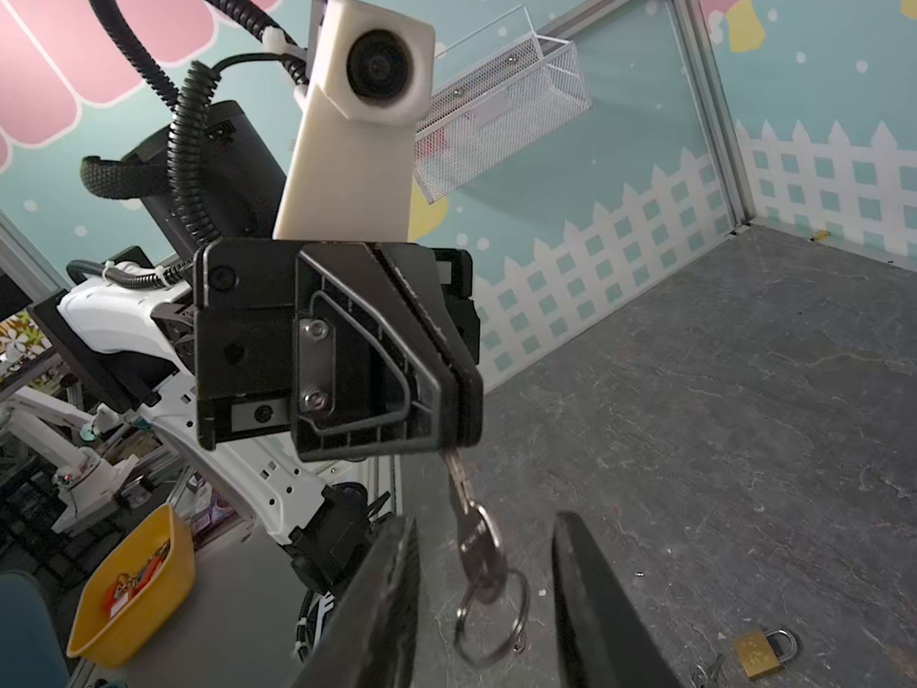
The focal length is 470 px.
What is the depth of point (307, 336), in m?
0.15
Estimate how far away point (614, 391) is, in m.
0.65
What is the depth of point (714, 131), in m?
0.81
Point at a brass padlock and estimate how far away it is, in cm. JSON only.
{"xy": [760, 660], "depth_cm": 34.4}
